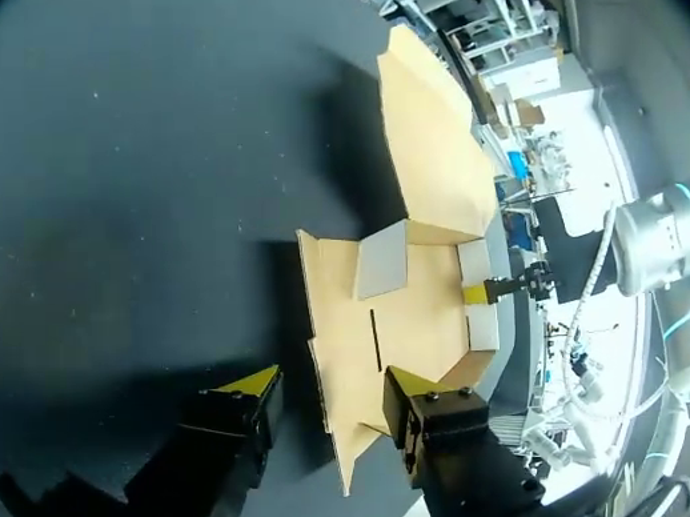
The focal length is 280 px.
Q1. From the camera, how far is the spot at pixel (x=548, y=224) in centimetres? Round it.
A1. 24 centimeters

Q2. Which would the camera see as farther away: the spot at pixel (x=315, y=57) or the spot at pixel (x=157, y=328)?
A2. the spot at pixel (x=315, y=57)

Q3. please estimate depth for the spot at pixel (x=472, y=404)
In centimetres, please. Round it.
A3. 7 centimeters

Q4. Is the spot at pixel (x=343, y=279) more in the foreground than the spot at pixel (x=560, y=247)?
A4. yes

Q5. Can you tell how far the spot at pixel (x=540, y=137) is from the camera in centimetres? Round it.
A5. 345 centimeters

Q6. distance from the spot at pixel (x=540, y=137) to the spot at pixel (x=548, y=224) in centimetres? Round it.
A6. 479 centimeters

